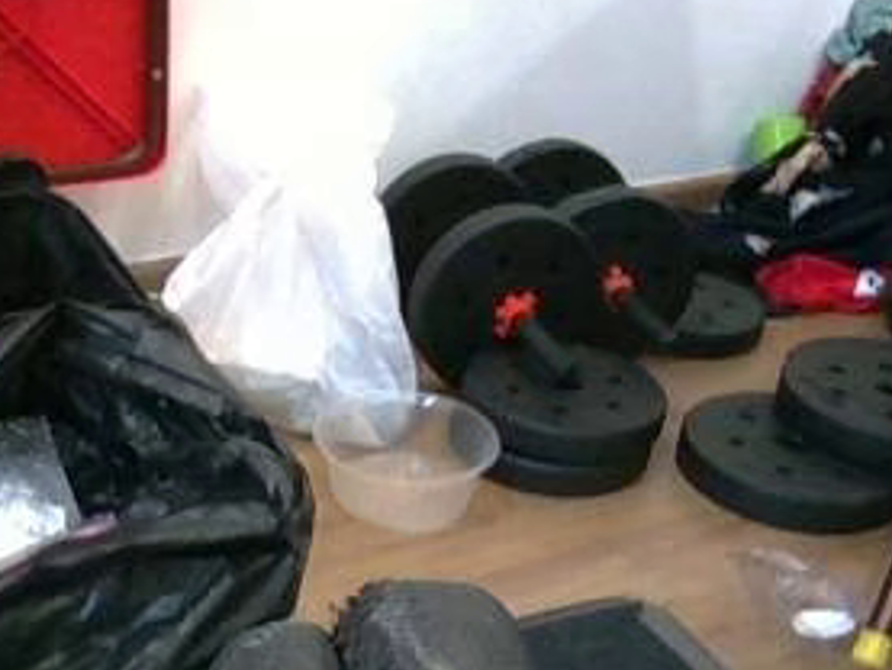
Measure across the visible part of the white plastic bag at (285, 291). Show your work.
Actual span ~ 36.5 cm
Endpoints: (263, 84), (300, 430)
Apparent span = sqrt((300 - 263)**2 + (430 - 84)**2) = 348 px
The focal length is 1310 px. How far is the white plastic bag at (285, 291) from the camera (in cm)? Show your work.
Depth = focal length * actual span / apparent span = 1310 * 36.5 / 348 = 137.4 cm
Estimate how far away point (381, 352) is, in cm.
124.7
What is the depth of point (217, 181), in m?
1.33
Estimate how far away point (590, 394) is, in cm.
124.4
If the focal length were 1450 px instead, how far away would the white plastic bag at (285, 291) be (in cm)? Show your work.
Depth = focal length * actual span / apparent span = 1450 * 36.5 / 348 = 152.1 cm
